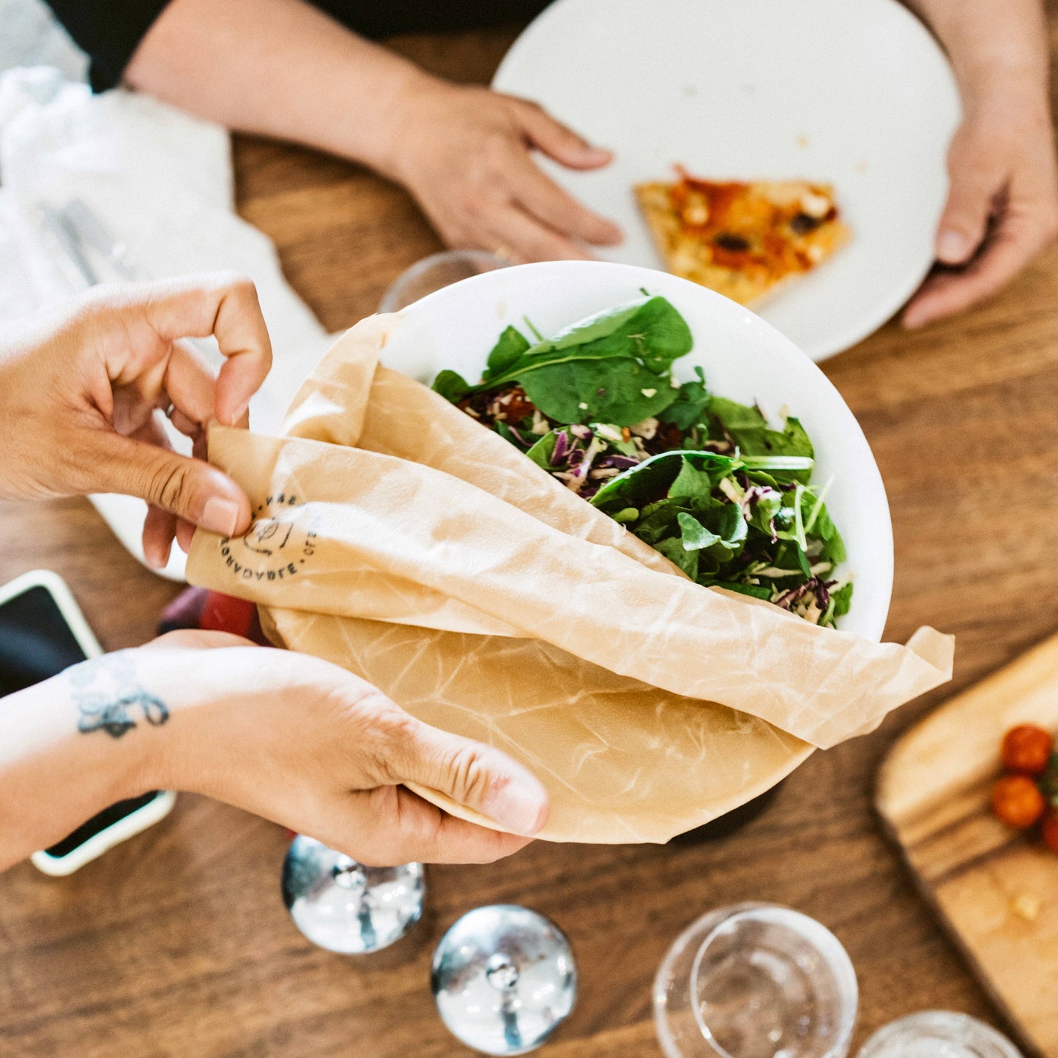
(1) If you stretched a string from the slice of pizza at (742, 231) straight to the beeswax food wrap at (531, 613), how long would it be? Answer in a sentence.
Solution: It's about 33.4 centimeters.
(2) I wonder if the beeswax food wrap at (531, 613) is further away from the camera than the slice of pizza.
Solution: No
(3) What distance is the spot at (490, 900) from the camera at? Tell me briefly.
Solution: Maybe 62.3 centimeters.
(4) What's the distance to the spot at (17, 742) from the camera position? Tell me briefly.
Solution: 50.7 centimeters, roughly.
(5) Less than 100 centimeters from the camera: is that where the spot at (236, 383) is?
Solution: Yes
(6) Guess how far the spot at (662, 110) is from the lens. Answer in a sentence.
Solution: That's 75.0 centimeters.
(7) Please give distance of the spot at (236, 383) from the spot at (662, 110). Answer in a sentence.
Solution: It's about 31.9 centimeters.
